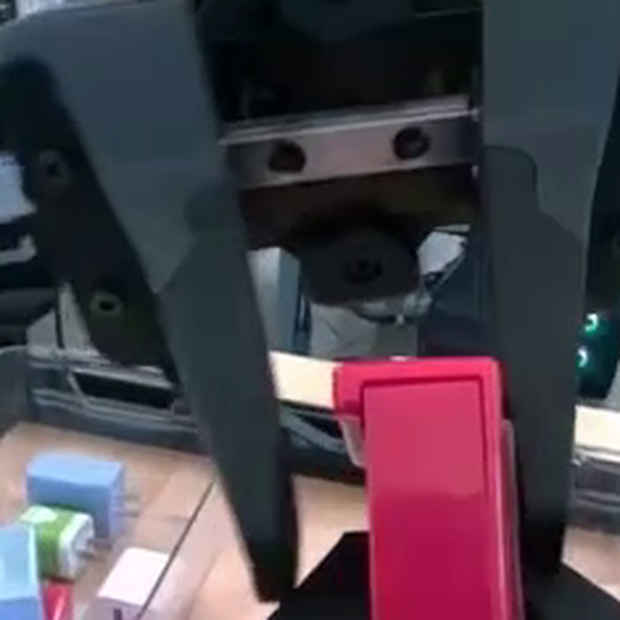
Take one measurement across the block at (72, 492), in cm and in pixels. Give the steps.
Real size ≈ 6.0 cm
Edge pixels: (26, 482), (121, 504)
Size in pixels = √((121 − 26)² + (504 − 482)²) = 98 px
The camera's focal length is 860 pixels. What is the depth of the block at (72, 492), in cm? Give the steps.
Depth = focal length × real size ÷ size in pixels = 860 × 6.0 ÷ 98 = 52.7 cm
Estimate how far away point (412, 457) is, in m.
0.082
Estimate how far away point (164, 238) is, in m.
0.106
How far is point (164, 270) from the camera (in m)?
0.104
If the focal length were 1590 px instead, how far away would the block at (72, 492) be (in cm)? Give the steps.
Depth = focal length × real size ÷ size in pixels = 1590 × 6.0 ÷ 98 = 97.3 cm
